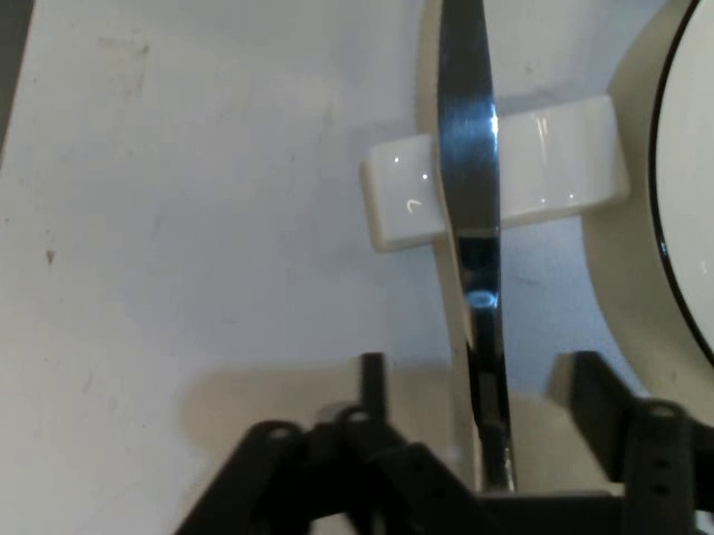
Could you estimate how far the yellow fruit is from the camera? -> Not in frame
What is the distance between the camera and the knife? -> About 0.205 metres
Any idea how far the spot at pixel 418,352 is from the spot at pixel 147,48? -> About 0.140 metres
How far back from the lens is the spot at pixel 223,40? -> About 0.233 metres
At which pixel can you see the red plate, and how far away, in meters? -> Not in view
